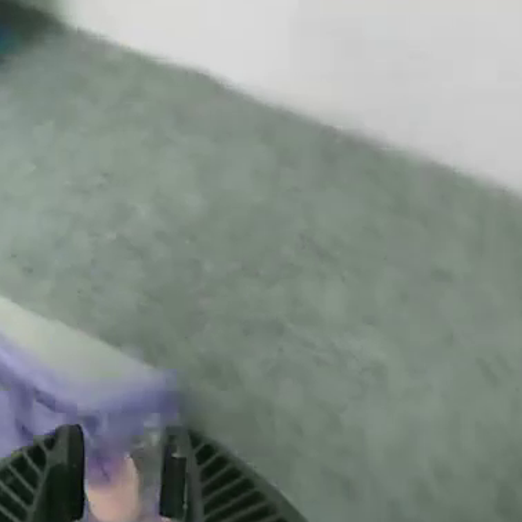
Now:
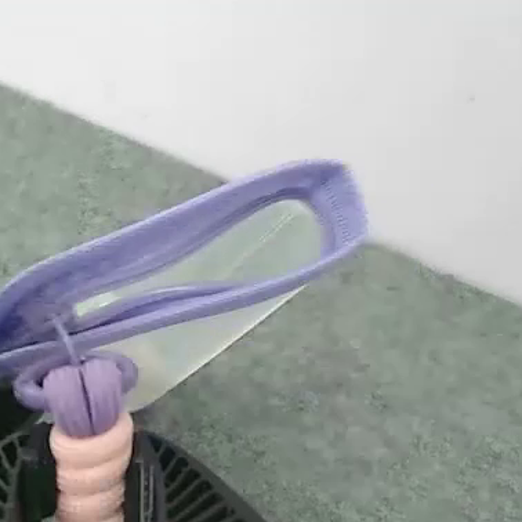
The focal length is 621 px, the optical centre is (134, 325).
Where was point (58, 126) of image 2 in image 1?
[341, 159]
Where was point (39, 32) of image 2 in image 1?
[330, 52]
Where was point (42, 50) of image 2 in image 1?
[330, 71]
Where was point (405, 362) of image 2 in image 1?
out of view
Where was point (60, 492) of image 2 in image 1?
moved
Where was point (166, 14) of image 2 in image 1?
[506, 31]
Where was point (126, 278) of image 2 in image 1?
moved
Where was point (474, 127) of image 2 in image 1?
out of view
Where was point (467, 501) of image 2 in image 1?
out of view
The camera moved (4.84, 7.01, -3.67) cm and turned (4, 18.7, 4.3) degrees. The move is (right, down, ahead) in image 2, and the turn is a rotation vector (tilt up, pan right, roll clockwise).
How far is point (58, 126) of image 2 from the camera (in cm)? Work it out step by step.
Match in image 1: (341, 159)
Lens distortion: small
With the camera's turn undone = (341, 159) rotated by (-4, -18.7, -4.3) degrees = (119, 205)
Shift in y = 205 - 126 = 79 px
Pixels from centre = 205 - 325 = -120 px
Depth = (focal length * move down - pixels from centre * move ahead) / shift = (621 * 7.01 - (-120) * (-3.67)) / 79 = (4353.21 - 440.4) / 79 = 3912.81 / 79 = 49.5 cm
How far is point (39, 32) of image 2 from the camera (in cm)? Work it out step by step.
Match in image 1: (330, 52)
Lens distortion: small
With the camera's turn undone = (330, 52) rotated by (-4, -18.7, -4.3) degrees = (101, 107)
Shift in y = 107 - 32 = 75 px
Pixels from centre = 107 - 325 = -218 px
Depth = (focal length * move down - pixels from centre * move ahead) / shift = (621 * 7.01 - (-218) * (-3.67)) / 75 = (4353.21 - 800.06) / 75 = 3553.15 / 75 = 47.4 cm
